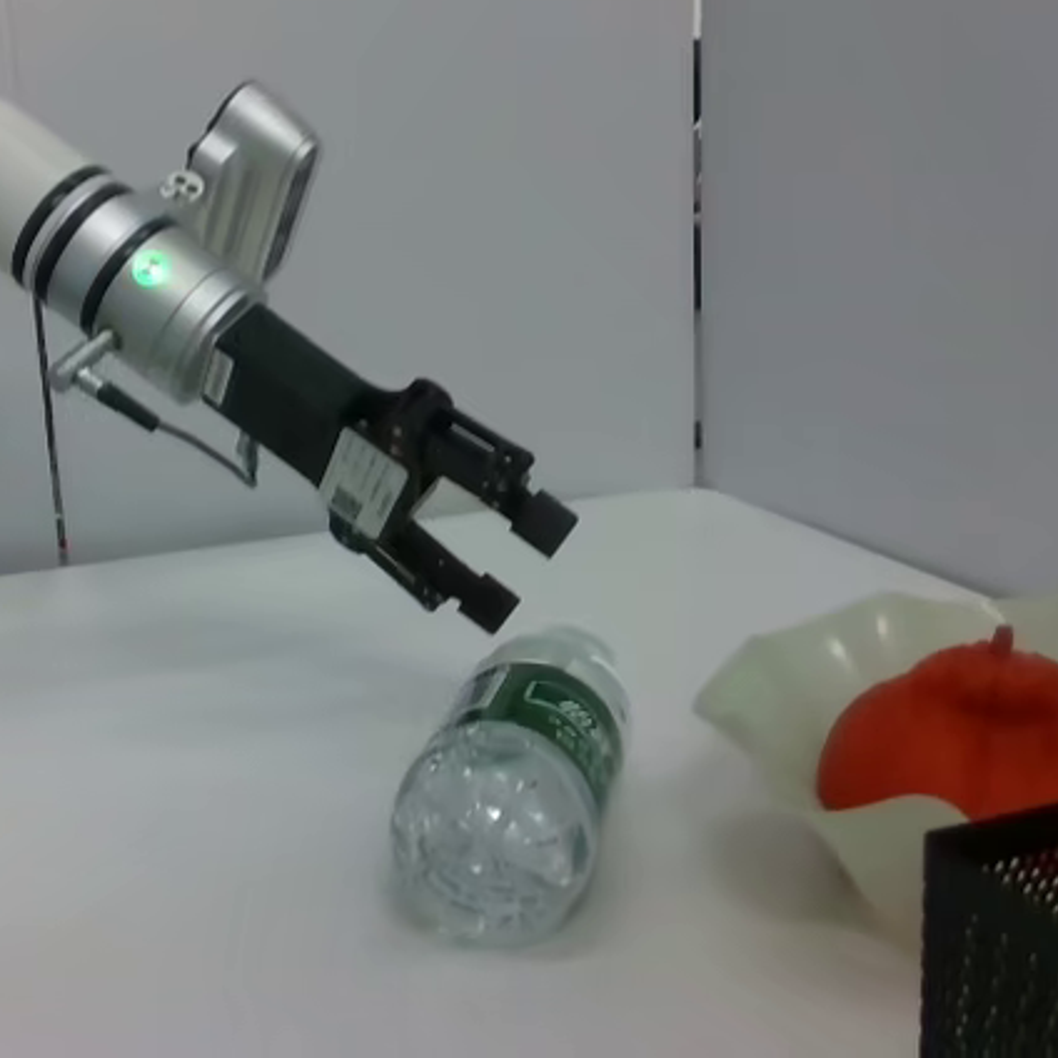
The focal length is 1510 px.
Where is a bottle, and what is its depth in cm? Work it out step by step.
Position in the image: (517, 784)
Endpoints: (415, 759), (606, 808)
Size in the image = sqrt((606 - 415)^2 + (808 - 759)^2) = 197 px
Real size ≈ 5.9 cm
Distance from the camera = focal length * real size / size in the image = 1510 * 5.9 / 197 = 45.2 cm
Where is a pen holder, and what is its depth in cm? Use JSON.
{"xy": [1041, 934], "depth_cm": 24.0}
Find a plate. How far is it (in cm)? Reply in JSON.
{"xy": [779, 707], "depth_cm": 48.7}
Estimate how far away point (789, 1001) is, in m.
0.408
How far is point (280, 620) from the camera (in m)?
0.747
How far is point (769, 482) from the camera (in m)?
0.900
